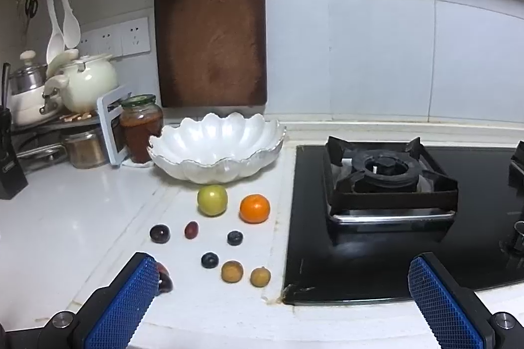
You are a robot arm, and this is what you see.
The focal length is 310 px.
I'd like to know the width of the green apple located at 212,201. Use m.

0.047 m.

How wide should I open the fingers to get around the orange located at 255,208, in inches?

1.8 in.

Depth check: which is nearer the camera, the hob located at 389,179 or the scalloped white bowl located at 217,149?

The hob.

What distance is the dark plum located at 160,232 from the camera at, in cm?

39.8 cm.

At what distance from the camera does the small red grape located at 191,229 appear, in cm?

41.4 cm.

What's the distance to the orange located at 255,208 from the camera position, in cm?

43.7 cm.

